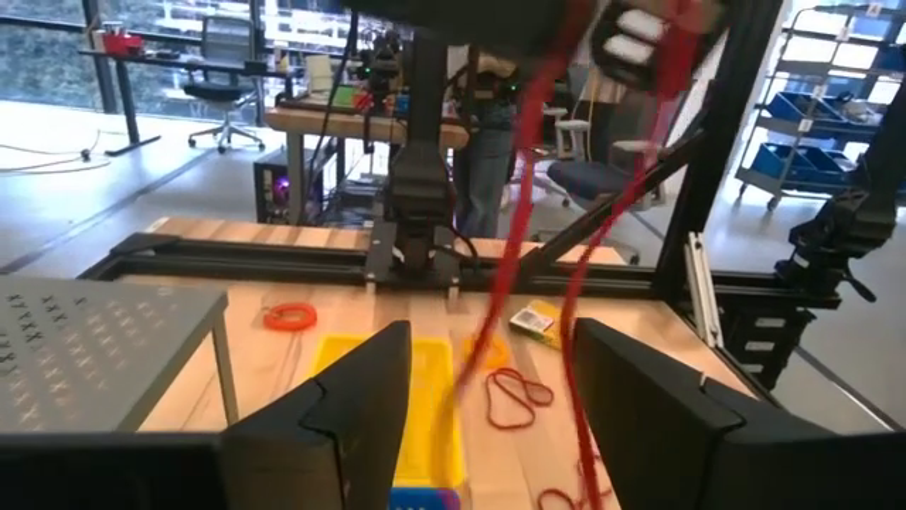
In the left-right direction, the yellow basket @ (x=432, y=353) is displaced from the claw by 0.03 m left.
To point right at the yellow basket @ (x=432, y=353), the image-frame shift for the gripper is down.
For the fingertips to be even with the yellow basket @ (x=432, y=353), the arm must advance 0.26 m.
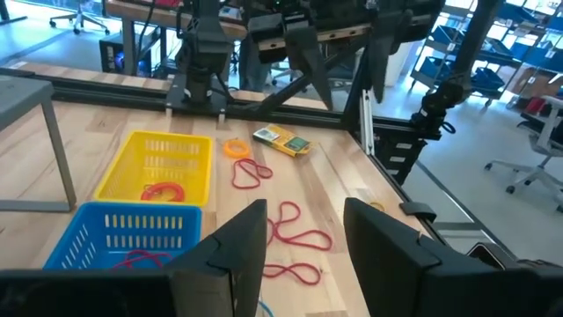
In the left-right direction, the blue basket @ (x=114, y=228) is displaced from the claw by 0.18 m left.
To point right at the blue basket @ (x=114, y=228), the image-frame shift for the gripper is down.
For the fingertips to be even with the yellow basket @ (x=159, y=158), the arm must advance 0.30 m.
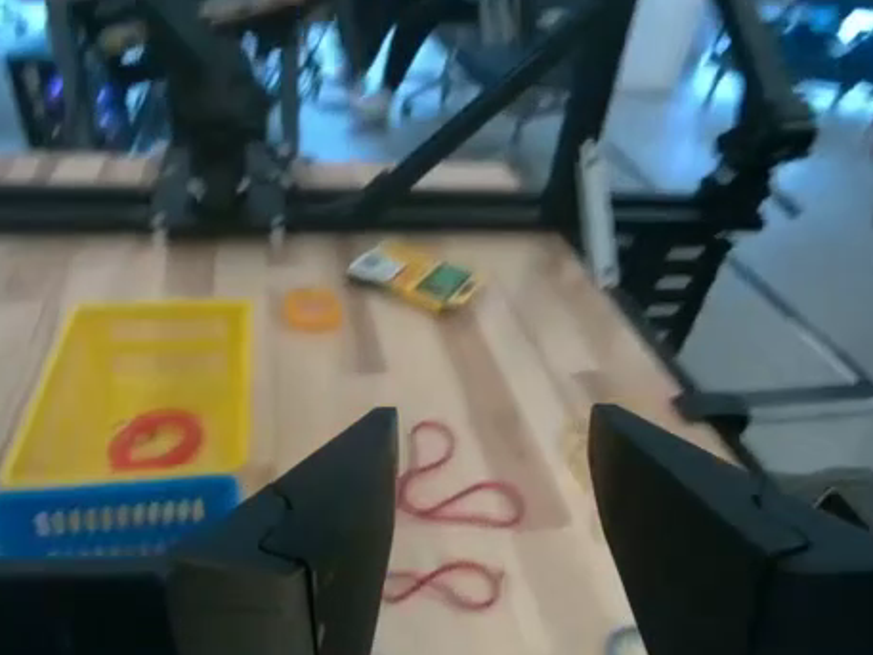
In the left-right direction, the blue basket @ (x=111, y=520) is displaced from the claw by 0.17 m left.
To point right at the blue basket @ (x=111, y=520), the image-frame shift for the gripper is down.
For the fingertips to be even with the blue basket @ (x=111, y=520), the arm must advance 0.15 m.
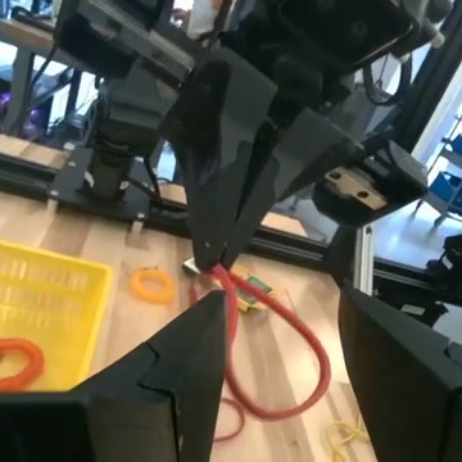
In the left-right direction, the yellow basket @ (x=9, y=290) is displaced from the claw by 0.22 m left.
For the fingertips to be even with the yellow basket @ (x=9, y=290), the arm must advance 0.22 m.
